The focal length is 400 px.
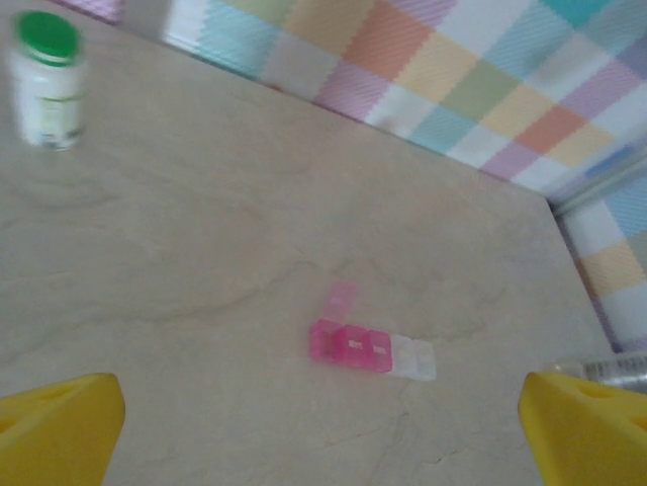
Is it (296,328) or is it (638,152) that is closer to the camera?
(296,328)

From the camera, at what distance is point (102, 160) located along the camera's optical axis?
0.374 metres

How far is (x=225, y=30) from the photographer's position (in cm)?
48.9

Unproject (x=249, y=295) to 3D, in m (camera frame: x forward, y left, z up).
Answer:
(0.382, 0.066, -0.049)

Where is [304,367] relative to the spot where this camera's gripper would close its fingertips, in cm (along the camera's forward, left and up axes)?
(28.1, 1.3, -8.0)

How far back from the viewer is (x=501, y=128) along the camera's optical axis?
26.03 inches

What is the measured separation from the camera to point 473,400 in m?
0.459

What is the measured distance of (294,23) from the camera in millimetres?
488

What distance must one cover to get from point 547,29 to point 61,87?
56.9 centimetres

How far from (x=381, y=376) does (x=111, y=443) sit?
0.353 metres

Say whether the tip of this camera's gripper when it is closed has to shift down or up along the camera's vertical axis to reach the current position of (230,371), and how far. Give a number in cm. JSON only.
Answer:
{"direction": "down", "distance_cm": 7.3}

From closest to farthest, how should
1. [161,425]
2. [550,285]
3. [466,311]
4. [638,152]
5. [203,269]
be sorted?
[161,425] < [203,269] < [466,311] < [550,285] < [638,152]

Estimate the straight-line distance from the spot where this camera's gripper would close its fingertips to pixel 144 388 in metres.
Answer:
0.257

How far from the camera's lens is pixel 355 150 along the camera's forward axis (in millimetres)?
579

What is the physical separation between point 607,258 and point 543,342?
318 mm

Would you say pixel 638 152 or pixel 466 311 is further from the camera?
pixel 638 152

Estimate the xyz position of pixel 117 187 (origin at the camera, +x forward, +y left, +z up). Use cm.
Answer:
(36.8, 18.6, 5.3)

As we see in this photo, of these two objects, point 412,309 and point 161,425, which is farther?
point 412,309

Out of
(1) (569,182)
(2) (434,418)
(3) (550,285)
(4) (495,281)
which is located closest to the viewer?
(2) (434,418)

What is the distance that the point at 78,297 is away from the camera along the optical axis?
307 mm

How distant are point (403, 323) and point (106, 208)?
1.095 ft

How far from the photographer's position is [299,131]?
538 millimetres

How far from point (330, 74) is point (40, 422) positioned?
556mm

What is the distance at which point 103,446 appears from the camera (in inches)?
3.37

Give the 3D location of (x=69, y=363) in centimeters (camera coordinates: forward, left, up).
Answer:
(28.3, 17.9, -8.6)

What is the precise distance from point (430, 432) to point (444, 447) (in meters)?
0.021

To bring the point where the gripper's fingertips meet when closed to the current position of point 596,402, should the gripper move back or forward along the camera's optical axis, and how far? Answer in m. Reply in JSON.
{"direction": "back", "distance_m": 0.020}
